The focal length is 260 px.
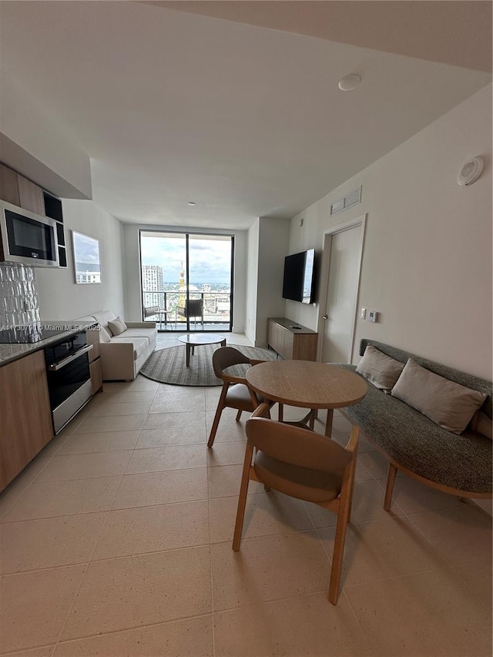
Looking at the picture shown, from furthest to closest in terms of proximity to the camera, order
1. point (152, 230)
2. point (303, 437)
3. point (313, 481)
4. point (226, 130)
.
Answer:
point (152, 230), point (226, 130), point (313, 481), point (303, 437)

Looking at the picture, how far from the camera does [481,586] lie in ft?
4.12

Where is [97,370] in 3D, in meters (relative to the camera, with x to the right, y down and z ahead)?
(-1.80, 0.50, 3.11)

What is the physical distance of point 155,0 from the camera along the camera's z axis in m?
1.01

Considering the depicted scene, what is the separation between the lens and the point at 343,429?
2.55m

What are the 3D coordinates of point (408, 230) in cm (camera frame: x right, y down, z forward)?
(142, -86, 226)

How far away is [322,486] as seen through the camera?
123cm

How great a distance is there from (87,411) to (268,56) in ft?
10.7

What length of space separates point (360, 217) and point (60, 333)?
130 inches

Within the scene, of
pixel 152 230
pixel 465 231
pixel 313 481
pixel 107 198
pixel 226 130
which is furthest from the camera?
pixel 152 230

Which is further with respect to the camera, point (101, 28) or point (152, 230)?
point (152, 230)

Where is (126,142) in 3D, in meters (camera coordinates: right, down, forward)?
(-1.13, -1.76, 2.43)

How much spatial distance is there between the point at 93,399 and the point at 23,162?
2334 millimetres

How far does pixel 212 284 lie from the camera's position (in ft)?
22.2

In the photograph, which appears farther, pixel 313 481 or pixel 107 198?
pixel 107 198

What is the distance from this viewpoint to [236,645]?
3.37 feet

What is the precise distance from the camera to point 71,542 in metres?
1.40

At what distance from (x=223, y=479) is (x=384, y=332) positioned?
2.01 meters

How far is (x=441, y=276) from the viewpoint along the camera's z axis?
1956 mm

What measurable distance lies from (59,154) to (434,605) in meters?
3.80

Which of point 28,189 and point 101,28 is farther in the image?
point 28,189

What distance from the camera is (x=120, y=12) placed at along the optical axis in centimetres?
125

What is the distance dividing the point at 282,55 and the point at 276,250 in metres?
3.93
